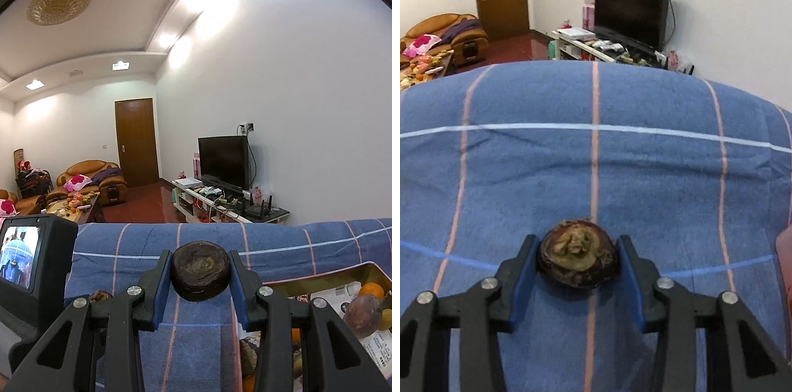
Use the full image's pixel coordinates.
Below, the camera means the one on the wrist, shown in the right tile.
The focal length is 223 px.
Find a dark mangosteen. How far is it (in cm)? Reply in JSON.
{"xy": [578, 253], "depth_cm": 10.0}
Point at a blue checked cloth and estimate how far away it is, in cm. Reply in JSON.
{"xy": [655, 169], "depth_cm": 13.3}
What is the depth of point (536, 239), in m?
0.12
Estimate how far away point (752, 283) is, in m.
0.10
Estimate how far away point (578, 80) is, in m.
0.14
